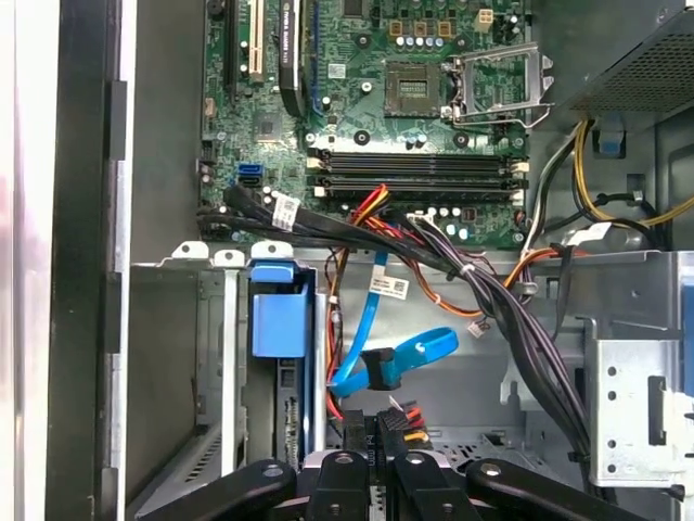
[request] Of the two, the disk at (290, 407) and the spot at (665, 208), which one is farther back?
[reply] The spot at (665, 208).
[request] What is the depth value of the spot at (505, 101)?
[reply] 32.4 cm.
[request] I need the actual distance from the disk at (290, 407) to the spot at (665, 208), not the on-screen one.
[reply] 32.6 cm.
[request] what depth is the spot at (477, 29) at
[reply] 32.5 cm.
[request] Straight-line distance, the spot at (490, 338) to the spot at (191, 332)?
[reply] 22.9 cm.
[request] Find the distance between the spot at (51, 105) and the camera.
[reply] 34.0 cm.
